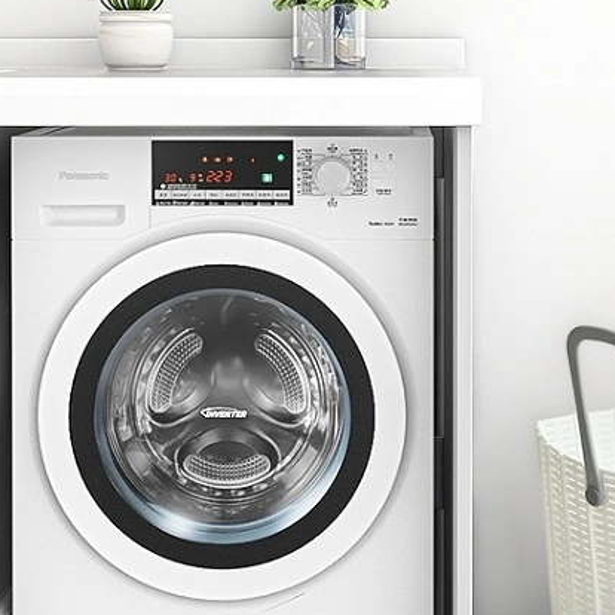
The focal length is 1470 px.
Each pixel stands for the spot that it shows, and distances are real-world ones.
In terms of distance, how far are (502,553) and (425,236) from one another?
82 cm

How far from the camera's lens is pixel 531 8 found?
2517mm

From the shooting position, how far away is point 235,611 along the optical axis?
2120 millimetres

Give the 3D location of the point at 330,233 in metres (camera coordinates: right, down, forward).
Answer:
(0.03, -0.10, 2.04)

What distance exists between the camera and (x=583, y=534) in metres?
2.24

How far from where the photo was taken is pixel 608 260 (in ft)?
8.44

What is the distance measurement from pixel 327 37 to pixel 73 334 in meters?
0.70

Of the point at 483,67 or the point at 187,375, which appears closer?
the point at 187,375

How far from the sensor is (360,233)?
2.04m

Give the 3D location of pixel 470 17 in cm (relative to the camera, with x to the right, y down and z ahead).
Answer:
(28, -50, 253)

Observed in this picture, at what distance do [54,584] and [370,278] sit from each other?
0.63 meters

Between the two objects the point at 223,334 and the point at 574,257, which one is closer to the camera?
the point at 223,334

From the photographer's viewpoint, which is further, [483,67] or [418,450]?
[483,67]

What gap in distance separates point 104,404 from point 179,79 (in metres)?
0.47

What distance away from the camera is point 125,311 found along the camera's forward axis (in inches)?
81.1

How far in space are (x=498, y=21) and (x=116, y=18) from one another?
65 cm

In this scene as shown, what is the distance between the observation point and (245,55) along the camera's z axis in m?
2.56

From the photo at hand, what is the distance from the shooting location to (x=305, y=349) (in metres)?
2.09

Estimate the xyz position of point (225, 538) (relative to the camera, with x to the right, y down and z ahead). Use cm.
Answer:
(-12, 33, 211)

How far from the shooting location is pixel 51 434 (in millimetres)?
2096

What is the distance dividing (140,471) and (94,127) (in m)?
0.50
